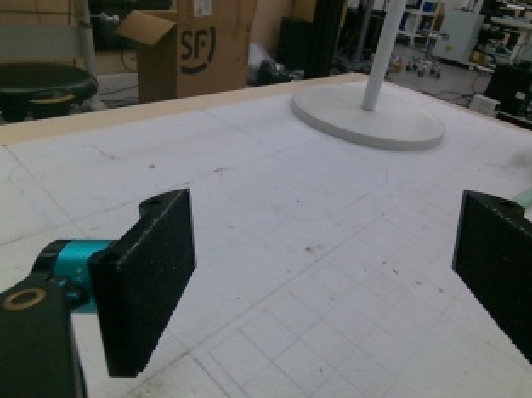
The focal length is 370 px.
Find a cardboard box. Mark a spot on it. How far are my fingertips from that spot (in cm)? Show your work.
Where the fingertips would meet: pixel (320, 218), depth ≈ 11.4 cm
Cardboard box: pixel (192, 38), depth ≈ 169.4 cm
Ahead = object depth - fingertip depth = 169.4 - 11.4 = 158.0 cm
Right of the fingertips ≈ -45.3 cm
Down from the fingertips ≈ -72.5 cm
Distance = √(ahead² + right² + down²) = √(158.0² + (-45.3)² + (-72.5)²) = 179.6 cm
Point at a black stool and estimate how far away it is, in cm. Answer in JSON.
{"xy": [38, 89], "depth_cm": 95.0}
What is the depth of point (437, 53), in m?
4.132
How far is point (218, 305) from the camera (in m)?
0.198
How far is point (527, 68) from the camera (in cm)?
291.7
